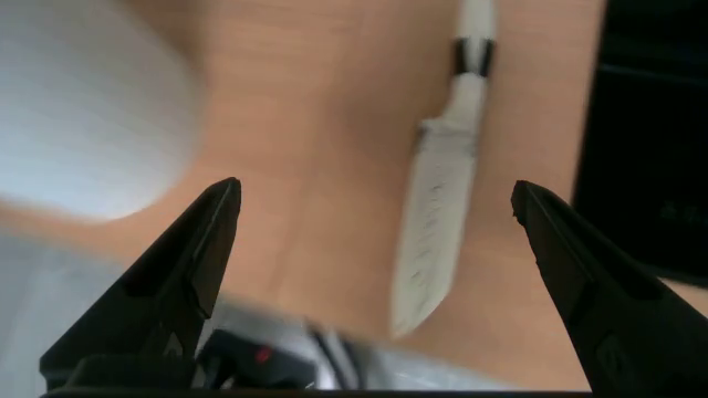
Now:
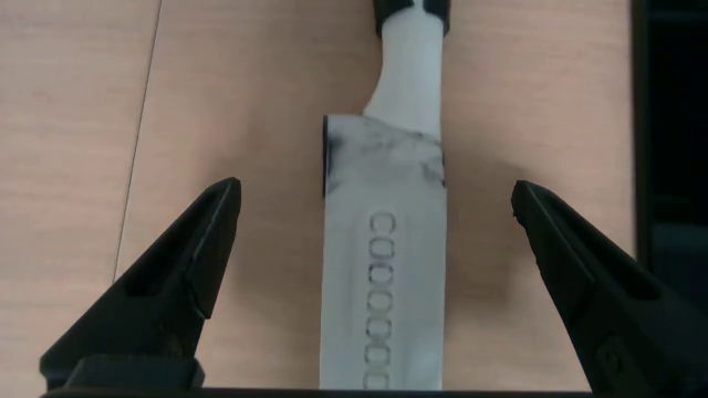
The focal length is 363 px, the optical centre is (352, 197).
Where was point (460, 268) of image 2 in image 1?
[469, 209]
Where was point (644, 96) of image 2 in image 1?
[591, 132]
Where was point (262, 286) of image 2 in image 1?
[362, 203]
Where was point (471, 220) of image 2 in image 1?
[479, 186]
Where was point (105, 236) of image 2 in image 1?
[285, 167]
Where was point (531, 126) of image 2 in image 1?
[522, 140]
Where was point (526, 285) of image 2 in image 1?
[504, 224]
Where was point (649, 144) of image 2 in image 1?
[590, 159]
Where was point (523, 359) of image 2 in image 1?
[497, 262]
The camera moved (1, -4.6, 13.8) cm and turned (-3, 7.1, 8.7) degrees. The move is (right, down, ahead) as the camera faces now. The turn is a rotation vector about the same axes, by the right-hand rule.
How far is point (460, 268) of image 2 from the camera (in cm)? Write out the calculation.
Same point in image 1: (469, 209)
Lens distortion: small
Without the rotation = (469, 209) rotated by (3, -7.1, -8.7) degrees = (420, 176)
Parallax in y = 176 - 268 = -92 px
Pixels from centre = 176 - 197 = -21 px
Depth = (focal length · move down - pixels from centre · move ahead) / parallax = (363 · (-4.6) - (-21) · 13.8) / (-92) = (-1669.8 - (-289.8)) / (-92) = -1380 / (-92) = 15.0 cm
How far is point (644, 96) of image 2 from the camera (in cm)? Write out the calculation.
Same point in image 1: (591, 132)
Lens distortion: small
Without the rotation = (591, 132) rotated by (3, -7.1, -8.7) degrees = (521, 87)
Parallax in x = 521 - 644 = -123 px
Pixels from centre = 521 - 352 = 169 px
Depth = (focal length · move right - pixels from centre · move ahead) / parallax = (363 · 1 - 169 · 13.8) / (-123) = (363 - 2332.2) / (-123) = -1969.2 / (-123) = 16.0 cm
